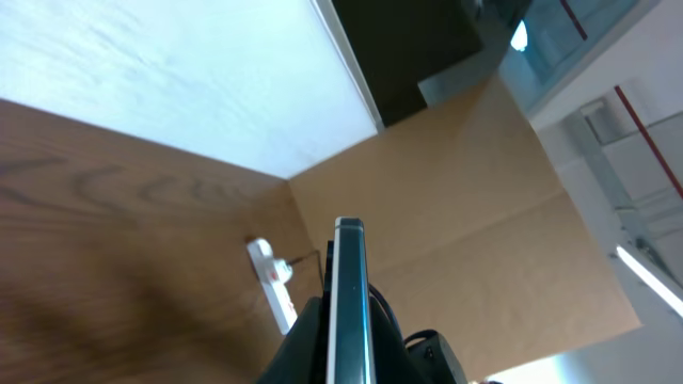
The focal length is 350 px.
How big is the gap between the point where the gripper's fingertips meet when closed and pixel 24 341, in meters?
0.368

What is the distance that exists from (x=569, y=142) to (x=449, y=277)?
2.674m

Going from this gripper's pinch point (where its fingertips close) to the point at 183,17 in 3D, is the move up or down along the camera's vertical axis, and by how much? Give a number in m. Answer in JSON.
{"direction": "up", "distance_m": 0.228}

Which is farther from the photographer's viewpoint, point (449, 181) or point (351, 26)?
point (449, 181)

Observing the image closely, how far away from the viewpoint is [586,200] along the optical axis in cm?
295.5

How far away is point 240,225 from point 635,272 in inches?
128.61

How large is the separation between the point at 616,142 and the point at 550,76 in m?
0.733

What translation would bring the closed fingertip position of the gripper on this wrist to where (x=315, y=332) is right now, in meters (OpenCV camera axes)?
(-0.005, -0.005, -0.024)

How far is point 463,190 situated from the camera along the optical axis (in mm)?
1048

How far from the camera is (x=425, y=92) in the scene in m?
1.132

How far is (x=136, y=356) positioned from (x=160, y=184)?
278 millimetres

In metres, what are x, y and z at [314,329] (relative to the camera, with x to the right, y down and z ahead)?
(-0.006, 0.029, 0.073)

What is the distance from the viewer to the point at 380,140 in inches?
44.45

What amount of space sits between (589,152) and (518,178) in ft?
8.161

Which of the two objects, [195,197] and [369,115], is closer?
[195,197]

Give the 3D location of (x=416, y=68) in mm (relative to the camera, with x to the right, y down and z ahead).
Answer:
(218, -373, 1047)

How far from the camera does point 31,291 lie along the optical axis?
329 millimetres

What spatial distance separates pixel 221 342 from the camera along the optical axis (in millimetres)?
541

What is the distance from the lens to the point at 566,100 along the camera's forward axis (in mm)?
2457

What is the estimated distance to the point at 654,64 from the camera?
226.3cm

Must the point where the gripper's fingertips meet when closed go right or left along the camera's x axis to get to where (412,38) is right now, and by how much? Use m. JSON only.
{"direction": "right", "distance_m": 0.175}

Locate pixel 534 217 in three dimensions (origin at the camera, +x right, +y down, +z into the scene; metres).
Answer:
(0.546, 0.072, 0.993)

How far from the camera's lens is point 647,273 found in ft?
8.468

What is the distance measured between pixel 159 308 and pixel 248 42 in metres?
0.376

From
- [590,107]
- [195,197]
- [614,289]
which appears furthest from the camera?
[590,107]

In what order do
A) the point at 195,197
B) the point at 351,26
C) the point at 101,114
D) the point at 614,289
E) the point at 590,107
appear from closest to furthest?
the point at 101,114 → the point at 195,197 → the point at 351,26 → the point at 614,289 → the point at 590,107

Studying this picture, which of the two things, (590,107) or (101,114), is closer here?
(101,114)
